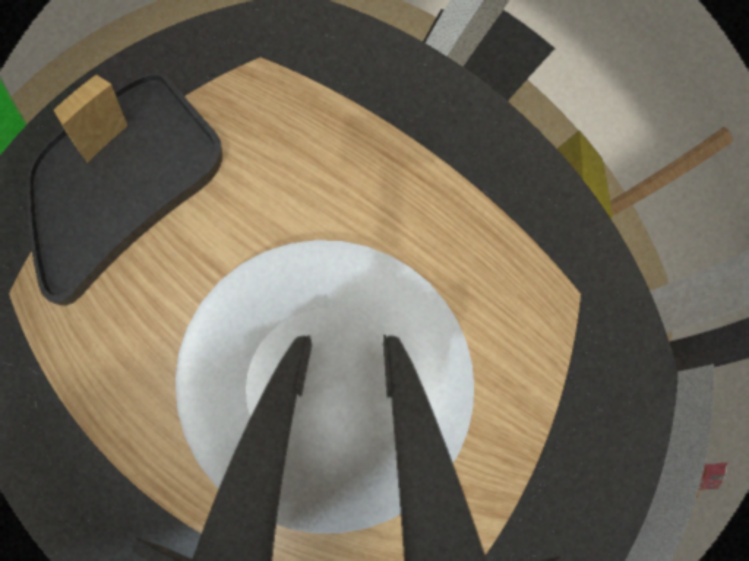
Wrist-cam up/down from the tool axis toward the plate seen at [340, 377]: down
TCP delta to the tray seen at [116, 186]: 190 millimeters left, 83 millimeters up and 65 millimeters forward
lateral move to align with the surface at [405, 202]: 42 millimeters right
